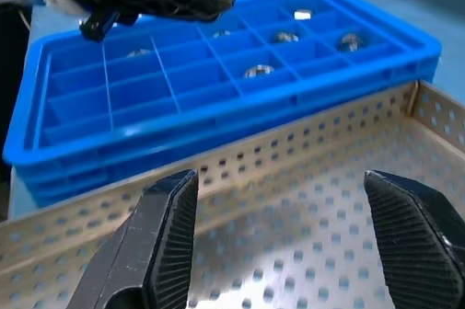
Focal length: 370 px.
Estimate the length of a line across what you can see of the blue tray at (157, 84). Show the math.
Real size ≈ 36.3 cm
Edge pixels: (8, 133), (384, 11)
Size in the image = √((384 - 8)² + (133 - 11)²) = 395 px
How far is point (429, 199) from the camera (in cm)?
7.7
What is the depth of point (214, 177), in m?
0.274
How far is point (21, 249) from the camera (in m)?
0.238
